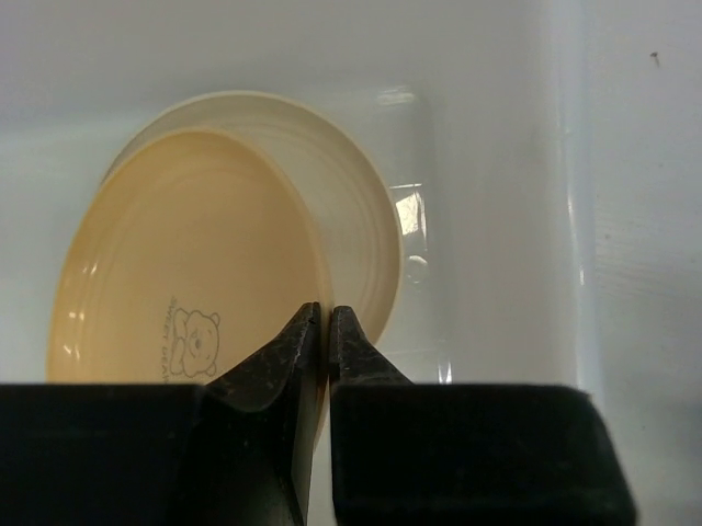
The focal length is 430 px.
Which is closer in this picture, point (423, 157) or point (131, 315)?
point (131, 315)

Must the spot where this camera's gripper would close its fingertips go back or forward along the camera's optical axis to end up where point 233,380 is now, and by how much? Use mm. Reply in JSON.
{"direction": "back", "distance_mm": 68}

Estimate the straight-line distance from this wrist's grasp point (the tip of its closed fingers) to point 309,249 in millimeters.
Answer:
32

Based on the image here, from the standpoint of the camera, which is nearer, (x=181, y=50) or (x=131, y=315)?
(x=131, y=315)

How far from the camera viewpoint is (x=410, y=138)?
0.276m

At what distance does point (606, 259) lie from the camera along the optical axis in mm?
275

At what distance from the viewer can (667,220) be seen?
0.272 m

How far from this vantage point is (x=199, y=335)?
176 mm

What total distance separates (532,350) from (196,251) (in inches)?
8.71

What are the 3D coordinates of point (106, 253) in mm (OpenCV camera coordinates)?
(-99, -6, 180)

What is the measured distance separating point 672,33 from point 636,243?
0.429ft

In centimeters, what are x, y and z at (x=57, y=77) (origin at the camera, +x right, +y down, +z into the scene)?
(-18.6, -12.4, 27.8)

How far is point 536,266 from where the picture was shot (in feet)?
0.911

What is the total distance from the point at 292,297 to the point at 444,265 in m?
0.139

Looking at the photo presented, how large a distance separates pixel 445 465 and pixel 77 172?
0.325m

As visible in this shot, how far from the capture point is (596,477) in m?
0.029

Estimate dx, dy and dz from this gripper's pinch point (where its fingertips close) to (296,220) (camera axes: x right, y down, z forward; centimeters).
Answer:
(-1.3, -3.5, 2.0)

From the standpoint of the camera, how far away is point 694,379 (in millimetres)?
278

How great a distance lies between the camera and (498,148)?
0.274 metres

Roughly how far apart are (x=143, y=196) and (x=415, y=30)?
0.657 feet

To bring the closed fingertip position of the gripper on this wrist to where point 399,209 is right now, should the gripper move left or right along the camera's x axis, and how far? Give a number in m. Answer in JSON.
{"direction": "right", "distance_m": 0.042}

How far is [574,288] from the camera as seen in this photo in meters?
0.277

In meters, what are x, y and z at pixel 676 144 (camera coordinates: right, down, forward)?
(0.210, -0.078, 0.268)

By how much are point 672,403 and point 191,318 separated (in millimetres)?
305
